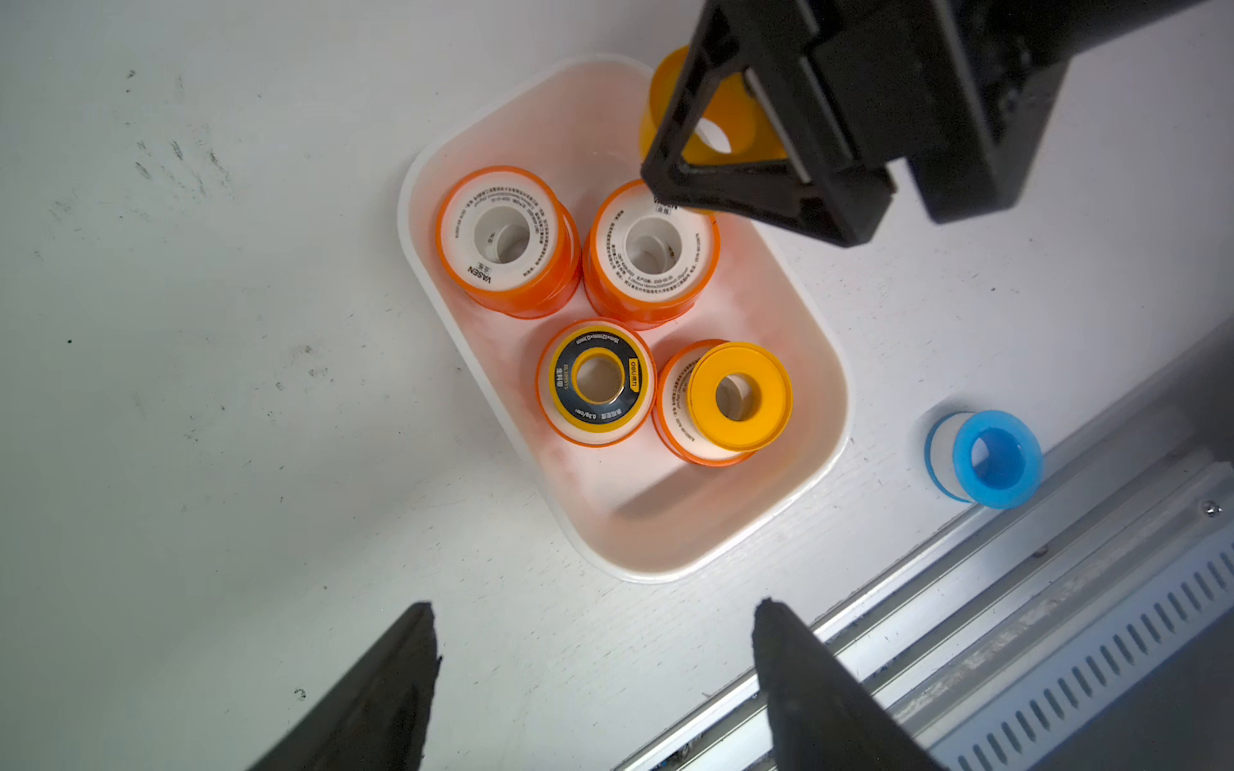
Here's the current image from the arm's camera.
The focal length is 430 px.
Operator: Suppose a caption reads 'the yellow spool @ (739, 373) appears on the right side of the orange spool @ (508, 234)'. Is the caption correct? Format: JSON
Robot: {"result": "yes"}
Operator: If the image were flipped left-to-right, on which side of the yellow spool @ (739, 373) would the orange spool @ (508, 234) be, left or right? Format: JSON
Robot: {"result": "right"}
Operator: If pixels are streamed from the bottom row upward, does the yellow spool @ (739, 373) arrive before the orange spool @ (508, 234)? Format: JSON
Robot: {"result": "yes"}
